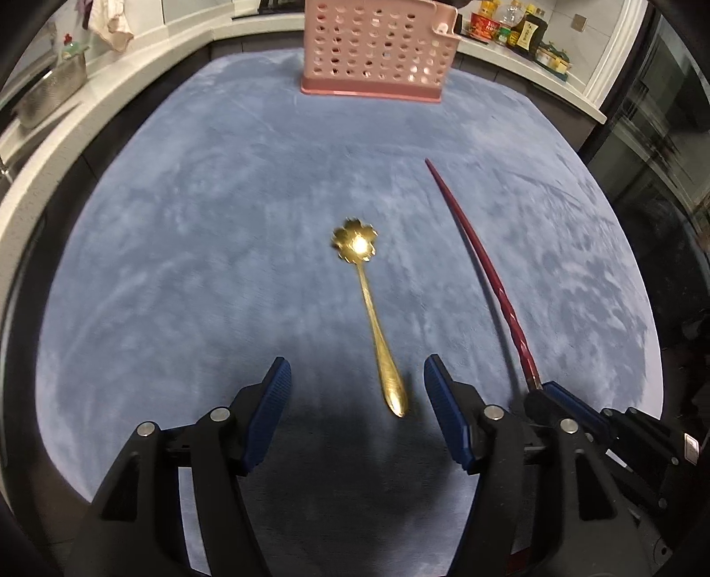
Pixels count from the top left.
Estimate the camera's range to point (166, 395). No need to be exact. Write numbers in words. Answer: twelve centimetres
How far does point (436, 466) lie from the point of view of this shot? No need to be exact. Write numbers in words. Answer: twelve centimetres
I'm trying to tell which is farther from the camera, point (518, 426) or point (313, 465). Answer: point (313, 465)
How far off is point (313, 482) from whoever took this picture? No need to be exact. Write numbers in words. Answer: eleven centimetres
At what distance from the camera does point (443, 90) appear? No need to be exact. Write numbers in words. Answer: thirty-two centimetres
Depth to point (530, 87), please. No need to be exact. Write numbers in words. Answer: fifty-five centimetres
